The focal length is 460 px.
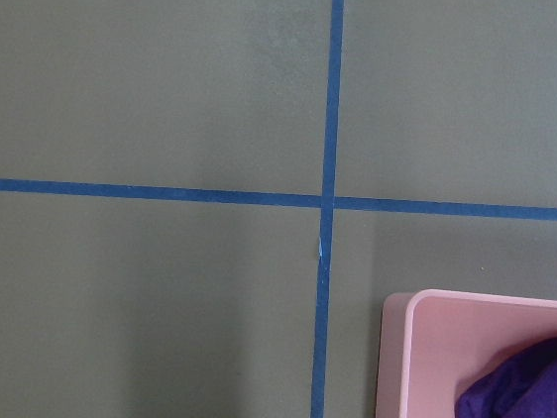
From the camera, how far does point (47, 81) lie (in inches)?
15.15

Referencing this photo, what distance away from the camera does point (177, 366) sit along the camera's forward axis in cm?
36.2

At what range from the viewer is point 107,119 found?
0.381 m

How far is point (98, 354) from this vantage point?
36.3 centimetres

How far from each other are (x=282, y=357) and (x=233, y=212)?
0.399 feet

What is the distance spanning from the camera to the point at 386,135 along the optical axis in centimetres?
37.8

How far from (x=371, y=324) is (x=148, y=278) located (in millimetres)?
182

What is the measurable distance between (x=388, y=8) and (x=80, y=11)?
260 mm

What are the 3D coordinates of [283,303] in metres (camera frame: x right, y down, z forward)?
(0.004, 0.076, 0.366)

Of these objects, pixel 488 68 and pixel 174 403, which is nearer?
pixel 174 403

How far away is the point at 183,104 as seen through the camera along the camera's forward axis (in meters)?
0.382

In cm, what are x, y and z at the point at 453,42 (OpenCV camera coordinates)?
(14.8, -14.1, 38.5)

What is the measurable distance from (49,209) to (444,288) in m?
0.326

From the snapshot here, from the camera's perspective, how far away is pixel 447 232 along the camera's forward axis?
1.212 feet

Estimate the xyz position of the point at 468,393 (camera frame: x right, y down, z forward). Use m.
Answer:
(0.144, 0.140, 0.344)

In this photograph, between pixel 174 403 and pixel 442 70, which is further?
pixel 442 70

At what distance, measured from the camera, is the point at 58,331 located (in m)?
0.365

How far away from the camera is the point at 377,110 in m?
0.380

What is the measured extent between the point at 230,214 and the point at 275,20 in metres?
0.169

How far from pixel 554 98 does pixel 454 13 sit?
4.34 inches
